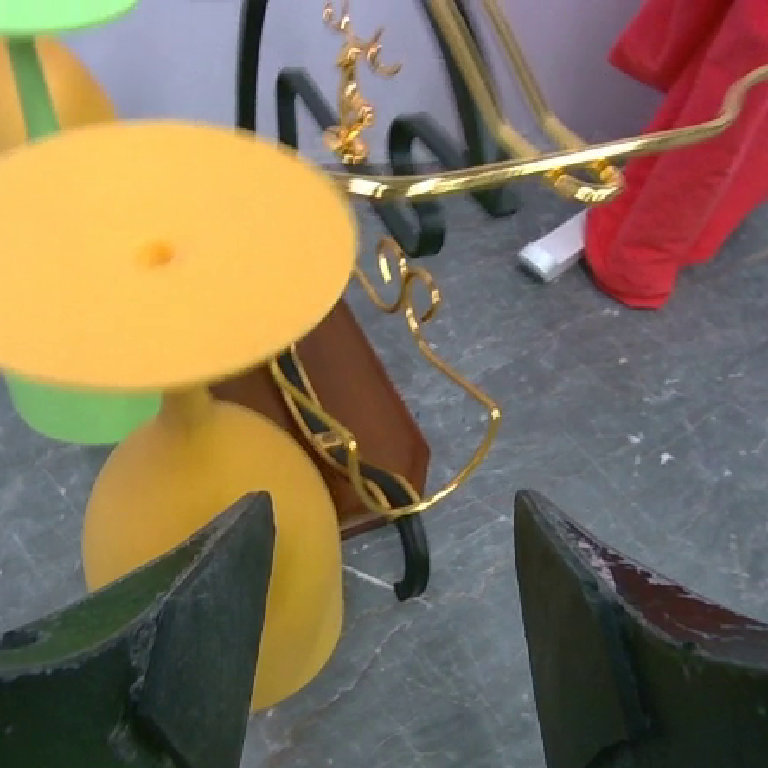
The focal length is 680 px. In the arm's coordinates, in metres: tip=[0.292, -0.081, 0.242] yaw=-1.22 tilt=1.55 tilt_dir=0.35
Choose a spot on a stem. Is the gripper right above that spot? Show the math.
Stem: at (38, 111)
Going straight down, the gripper lands at: (322, 741)
Error right in the picture ≈ -0.109 m
Error up in the picture ≈ 0.118 m
Picture right, in the arm's axes = (cos(yaw), sin(yaw)) = (cos(-1.22), sin(-1.22)) = (0.344, -0.939)
Picture up, in the arm's axes = (-sin(yaw), cos(yaw)) = (0.939, 0.344)
Move = error right × picture right + error up × picture up = -0.109 × (0.344, -0.939) + 0.118 × (0.939, 0.344) = (0.073, 0.143) m
Goal = tip + move = (0.292, -0.081) + (0.073, 0.143) = (0.365, 0.062) m
Length of the move = √(0.073² + 0.143²) = 0.161 m
Lined up (within 0.02 m)? 0.161 ≥ 0.02, so no
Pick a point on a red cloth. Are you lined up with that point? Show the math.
Red cloth: at (685, 199)
Going straight down, the gripper lands at: (322, 741)
Error right in the picture ≈ 0.225 m
Error up in the picture ≈ 0.333 m
Picture right, in the arm's axes = (cos(yaw), sin(yaw)) = (cos(-1.22), sin(-1.22)) = (0.344, -0.939)
Picture up, in the arm's axes = (-sin(yaw), cos(yaw)) = (0.939, 0.344)
Move = error right × picture right + error up × picture up = 0.225 × (0.344, -0.939) + 0.333 × (0.939, 0.344) = (0.390, -0.097) m
Goal = tip + move = (0.292, -0.081) + (0.390, -0.097) = (0.682, -0.178) m
Length of the move = √(0.390² + (-0.097)²) = 0.402 m
Lined up (within 0.02 m)? 0.402 ≥ 0.02, so no
